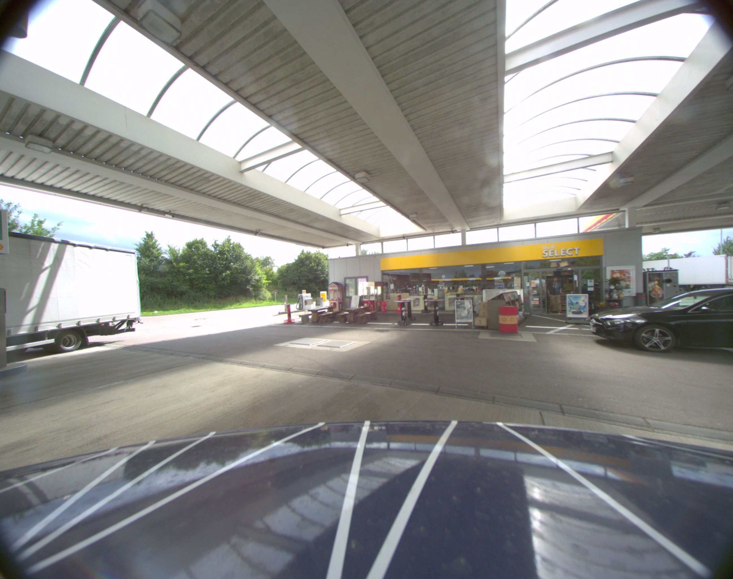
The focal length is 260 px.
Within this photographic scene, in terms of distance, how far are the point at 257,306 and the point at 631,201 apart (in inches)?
1256

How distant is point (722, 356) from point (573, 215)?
8757mm

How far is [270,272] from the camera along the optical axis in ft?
130

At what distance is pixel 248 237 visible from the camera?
47.6 feet

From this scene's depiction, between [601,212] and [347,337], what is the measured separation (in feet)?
43.4

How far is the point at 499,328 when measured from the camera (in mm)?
9271

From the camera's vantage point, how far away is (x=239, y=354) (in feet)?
24.6

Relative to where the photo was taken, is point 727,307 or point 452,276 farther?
point 452,276

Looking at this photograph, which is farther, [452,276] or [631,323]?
[452,276]

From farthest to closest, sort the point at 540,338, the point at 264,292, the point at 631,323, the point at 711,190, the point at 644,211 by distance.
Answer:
the point at 264,292 → the point at 644,211 → the point at 711,190 → the point at 540,338 → the point at 631,323

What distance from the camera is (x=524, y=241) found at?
44.3 feet

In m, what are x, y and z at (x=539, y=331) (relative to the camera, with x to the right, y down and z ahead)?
(6.34, 1.43, 9.48)

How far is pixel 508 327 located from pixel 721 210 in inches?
508

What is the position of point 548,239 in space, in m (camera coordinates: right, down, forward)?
(9.11, -2.65, 13.02)

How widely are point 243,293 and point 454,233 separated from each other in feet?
93.2

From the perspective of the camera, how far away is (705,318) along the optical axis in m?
5.56

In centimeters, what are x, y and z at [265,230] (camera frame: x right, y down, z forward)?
(-543, -327, 1362)

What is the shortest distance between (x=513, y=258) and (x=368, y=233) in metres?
8.08

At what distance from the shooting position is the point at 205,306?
2786 cm

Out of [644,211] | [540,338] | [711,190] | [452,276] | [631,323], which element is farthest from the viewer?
[452,276]

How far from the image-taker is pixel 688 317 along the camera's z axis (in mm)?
5735

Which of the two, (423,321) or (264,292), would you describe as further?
(264,292)

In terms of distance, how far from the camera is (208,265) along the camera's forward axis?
98.6 ft
